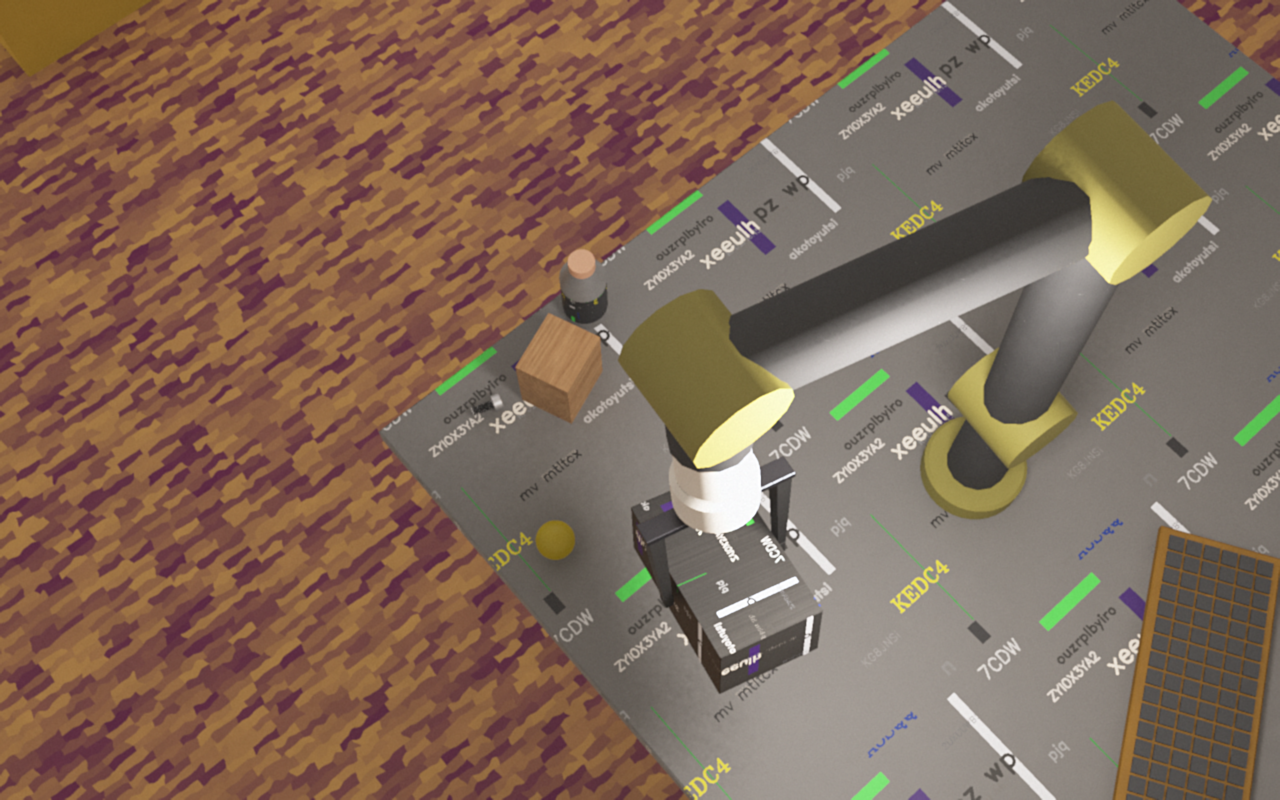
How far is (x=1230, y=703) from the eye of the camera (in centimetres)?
142.8

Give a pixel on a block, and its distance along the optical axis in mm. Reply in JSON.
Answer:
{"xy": [559, 368], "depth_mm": 1501}

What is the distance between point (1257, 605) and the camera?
146.9 centimetres

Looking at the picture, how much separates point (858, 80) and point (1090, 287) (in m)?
0.80

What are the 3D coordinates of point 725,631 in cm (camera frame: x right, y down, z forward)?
(6.9, 18.8, 112.1)

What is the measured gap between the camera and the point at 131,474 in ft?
8.37

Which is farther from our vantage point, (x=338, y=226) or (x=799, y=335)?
(x=338, y=226)

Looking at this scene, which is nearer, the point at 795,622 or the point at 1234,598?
the point at 795,622

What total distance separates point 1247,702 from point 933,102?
0.80 meters

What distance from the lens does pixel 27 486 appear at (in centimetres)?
254.4

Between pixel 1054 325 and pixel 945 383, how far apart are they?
19.41 inches

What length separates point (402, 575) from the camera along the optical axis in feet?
8.12

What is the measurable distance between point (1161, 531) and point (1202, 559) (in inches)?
1.99

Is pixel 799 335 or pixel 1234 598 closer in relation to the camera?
pixel 799 335

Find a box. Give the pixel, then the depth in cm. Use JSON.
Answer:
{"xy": [735, 597], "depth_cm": 114.1}

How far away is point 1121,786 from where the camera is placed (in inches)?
55.07

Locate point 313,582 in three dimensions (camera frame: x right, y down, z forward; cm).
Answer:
(-58.4, 32.6, 247.0)

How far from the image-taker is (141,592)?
2464 millimetres

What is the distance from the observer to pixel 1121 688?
1.45m
